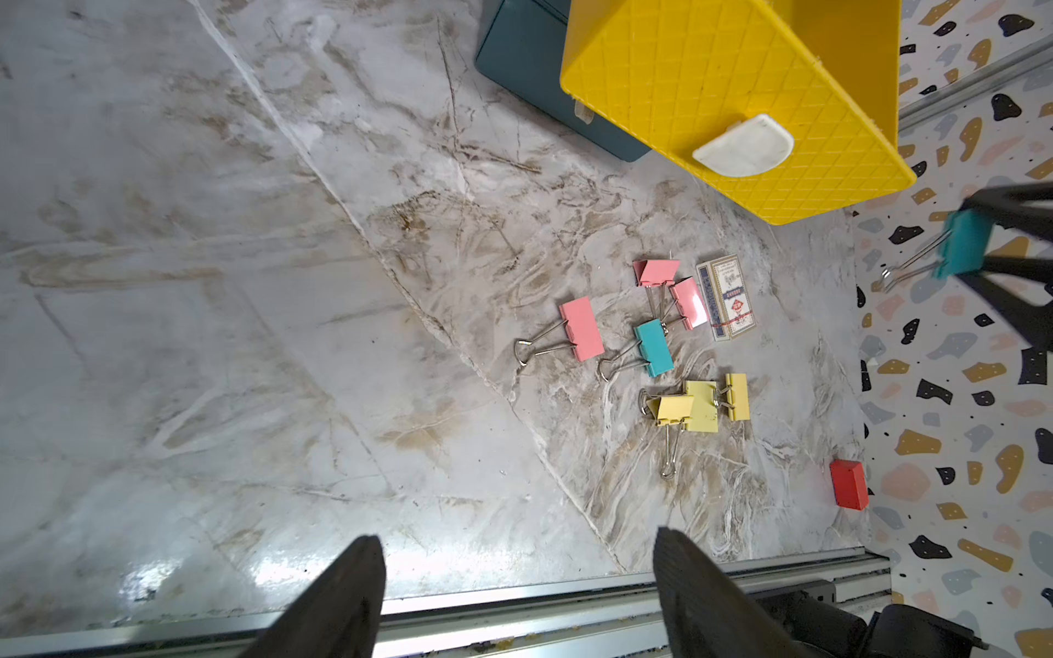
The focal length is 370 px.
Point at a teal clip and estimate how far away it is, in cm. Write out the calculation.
Pixel: (649, 332)
Edge pixels: (646, 322), (662, 373)
Size in the image = √((662 - 646)² + (373 - 322)²) = 53 px
Real size ≈ 5.0 cm
Distance from the camera = focal length × real size / size in the image = 370 × 5.0 / 53 = 34.9 cm
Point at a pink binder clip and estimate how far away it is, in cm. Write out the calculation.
Pixel: (583, 330)
Edge pixels: (513, 352), (597, 324)
Size in the image = √((597 - 513)² + (352 - 324)²) = 89 px
Real size ≈ 7.9 cm
Distance from the camera = focal length × real size / size in the image = 370 × 7.9 / 89 = 32.8 cm
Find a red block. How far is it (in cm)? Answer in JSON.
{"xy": [846, 471], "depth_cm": 52.9}
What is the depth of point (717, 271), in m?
0.424
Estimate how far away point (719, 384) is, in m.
0.434
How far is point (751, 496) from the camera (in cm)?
44.2
